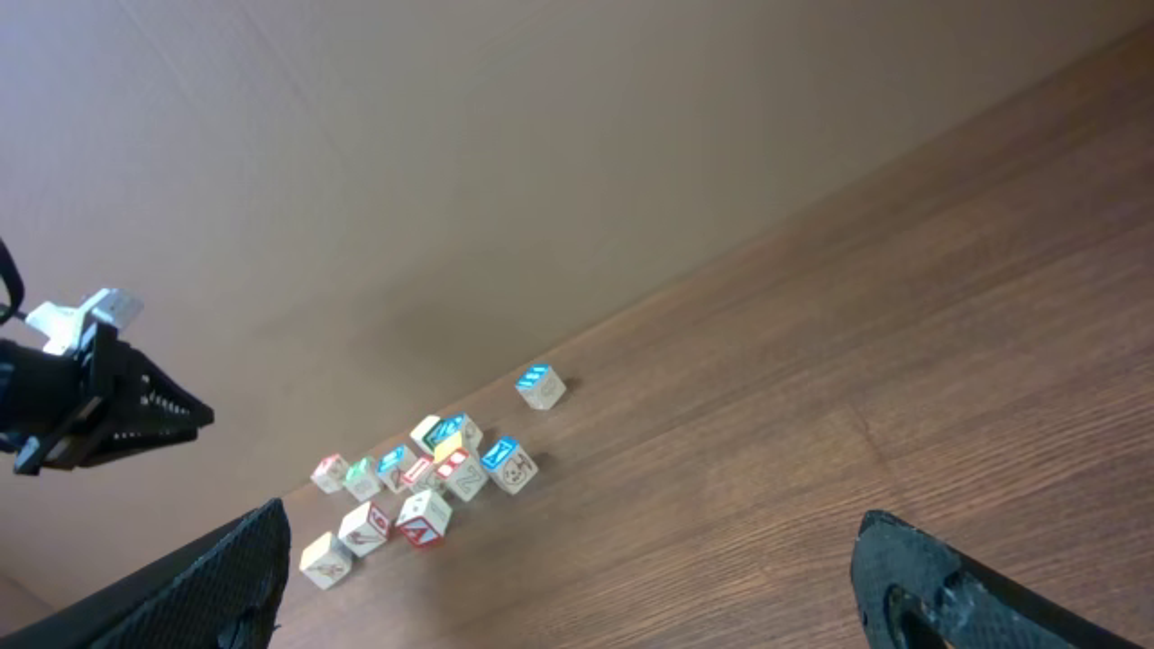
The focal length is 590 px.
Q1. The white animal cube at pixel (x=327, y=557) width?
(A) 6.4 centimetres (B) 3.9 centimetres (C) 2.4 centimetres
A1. B

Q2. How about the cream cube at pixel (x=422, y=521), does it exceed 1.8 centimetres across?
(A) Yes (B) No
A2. A

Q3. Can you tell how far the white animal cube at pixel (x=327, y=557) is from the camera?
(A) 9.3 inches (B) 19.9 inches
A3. B

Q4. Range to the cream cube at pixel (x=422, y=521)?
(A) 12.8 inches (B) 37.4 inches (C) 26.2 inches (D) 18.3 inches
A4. D

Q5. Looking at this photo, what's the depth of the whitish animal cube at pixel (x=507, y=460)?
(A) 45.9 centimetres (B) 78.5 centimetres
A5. A

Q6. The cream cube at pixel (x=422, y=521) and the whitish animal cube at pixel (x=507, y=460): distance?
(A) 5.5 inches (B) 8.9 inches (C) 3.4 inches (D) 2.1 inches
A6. C

